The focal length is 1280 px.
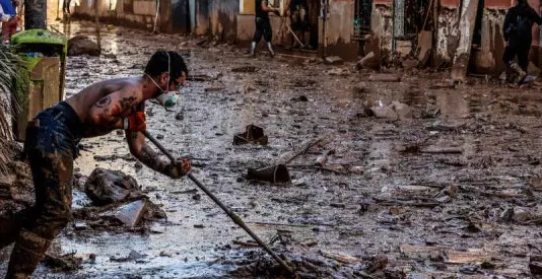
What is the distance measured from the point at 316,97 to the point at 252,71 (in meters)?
5.44

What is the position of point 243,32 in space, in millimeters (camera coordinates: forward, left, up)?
(33387, 728, 2781)

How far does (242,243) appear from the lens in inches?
331

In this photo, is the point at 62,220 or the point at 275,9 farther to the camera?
the point at 275,9

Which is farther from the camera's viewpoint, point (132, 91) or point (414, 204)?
point (414, 204)

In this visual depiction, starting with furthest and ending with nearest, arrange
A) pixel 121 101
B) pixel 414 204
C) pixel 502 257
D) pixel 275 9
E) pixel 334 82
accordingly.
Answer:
pixel 275 9 → pixel 334 82 → pixel 414 204 → pixel 502 257 → pixel 121 101

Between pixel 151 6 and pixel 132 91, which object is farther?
pixel 151 6

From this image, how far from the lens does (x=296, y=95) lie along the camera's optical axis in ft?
61.9

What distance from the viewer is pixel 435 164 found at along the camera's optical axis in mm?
12138

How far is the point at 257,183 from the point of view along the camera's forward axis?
1105 cm

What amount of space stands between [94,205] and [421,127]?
20.1ft

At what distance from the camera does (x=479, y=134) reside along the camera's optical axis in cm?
1431

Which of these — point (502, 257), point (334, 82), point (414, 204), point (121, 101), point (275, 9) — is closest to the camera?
point (121, 101)

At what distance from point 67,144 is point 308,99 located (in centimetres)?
1134

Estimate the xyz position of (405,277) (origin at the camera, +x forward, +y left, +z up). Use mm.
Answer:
(7187, -754, -774)

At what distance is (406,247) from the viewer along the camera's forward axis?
8476 millimetres

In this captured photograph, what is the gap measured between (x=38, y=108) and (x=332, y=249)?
13.9 ft

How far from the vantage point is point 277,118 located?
15.9 metres

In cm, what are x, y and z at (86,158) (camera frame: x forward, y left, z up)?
(1215, 175, -18)

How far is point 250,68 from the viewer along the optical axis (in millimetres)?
24350

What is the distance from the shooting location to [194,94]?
19087 millimetres

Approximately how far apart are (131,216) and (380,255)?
6.29ft

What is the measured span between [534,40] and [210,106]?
6.97 m
